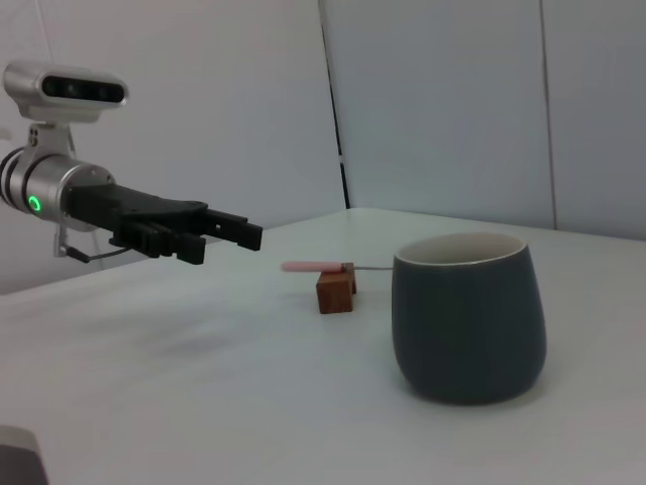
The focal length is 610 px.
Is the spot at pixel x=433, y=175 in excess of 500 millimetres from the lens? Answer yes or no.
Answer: Yes
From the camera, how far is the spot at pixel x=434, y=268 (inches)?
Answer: 13.5 inches
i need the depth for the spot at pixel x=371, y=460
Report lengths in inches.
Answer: 12.7 inches
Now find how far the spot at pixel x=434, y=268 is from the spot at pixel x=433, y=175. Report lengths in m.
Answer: 0.560 metres
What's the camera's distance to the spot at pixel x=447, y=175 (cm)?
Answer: 86.0 centimetres
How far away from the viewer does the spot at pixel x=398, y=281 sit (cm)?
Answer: 37.0 centimetres
